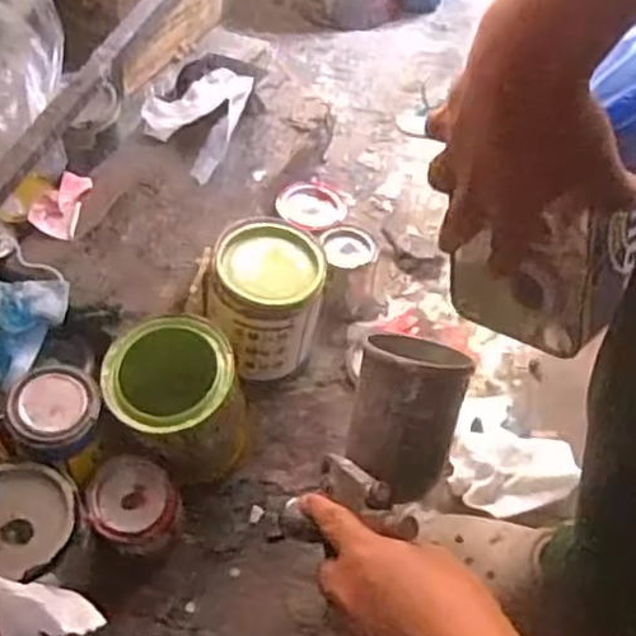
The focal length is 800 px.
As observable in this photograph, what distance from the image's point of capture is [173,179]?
2.581 feet

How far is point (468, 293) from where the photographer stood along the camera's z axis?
56.8 centimetres

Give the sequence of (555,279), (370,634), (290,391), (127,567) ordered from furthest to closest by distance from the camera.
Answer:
(290,391)
(127,567)
(555,279)
(370,634)

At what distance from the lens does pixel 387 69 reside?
115.2 cm

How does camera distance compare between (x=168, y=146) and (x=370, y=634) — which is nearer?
(x=370, y=634)

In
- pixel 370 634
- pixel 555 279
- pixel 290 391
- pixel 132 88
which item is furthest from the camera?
pixel 132 88

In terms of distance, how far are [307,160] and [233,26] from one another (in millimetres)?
390

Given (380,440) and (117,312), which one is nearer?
(380,440)

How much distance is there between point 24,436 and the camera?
596 mm

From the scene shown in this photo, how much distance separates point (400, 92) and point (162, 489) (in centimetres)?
69.5

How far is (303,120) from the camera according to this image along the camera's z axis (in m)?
0.885

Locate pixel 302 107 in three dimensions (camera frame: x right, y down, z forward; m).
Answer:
(-0.018, -0.240, 0.902)

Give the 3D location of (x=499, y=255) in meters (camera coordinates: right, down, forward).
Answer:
(0.120, -0.042, 0.535)

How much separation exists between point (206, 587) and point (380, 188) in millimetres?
525

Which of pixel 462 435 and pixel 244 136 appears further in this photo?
pixel 244 136

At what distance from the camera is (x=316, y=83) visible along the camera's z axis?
111.0 cm

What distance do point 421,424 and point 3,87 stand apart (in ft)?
1.637

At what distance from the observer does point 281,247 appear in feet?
2.359

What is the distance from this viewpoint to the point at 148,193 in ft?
2.492

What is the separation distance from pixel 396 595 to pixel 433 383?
0.151 metres

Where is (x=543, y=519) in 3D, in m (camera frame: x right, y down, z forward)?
(0.195, 0.174, 0.710)

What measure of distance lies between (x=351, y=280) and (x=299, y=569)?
1.045ft

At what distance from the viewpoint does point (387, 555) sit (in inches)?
18.26
